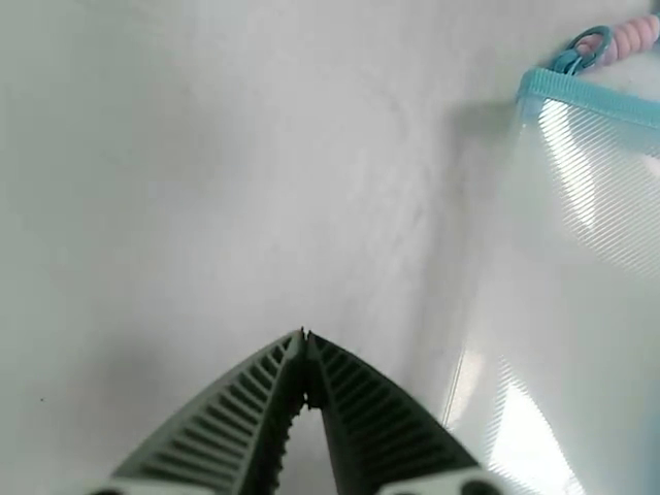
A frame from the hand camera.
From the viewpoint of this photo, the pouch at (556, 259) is 21.2 centimeters away.
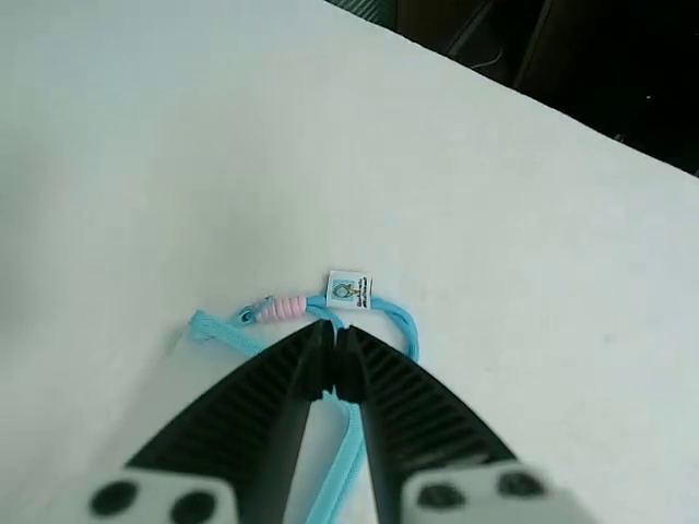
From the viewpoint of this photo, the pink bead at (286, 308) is 32.4 centimeters away.
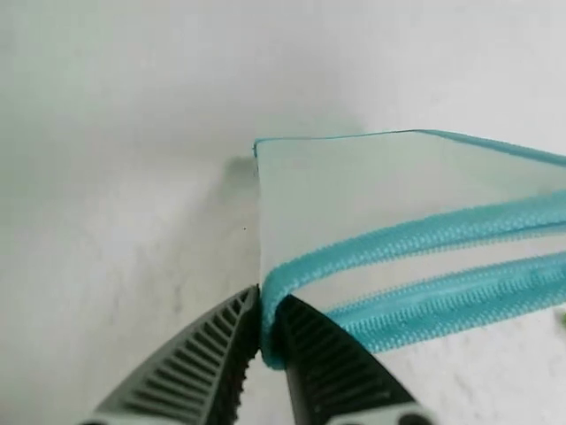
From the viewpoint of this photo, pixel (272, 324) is 12.4 centimeters away.
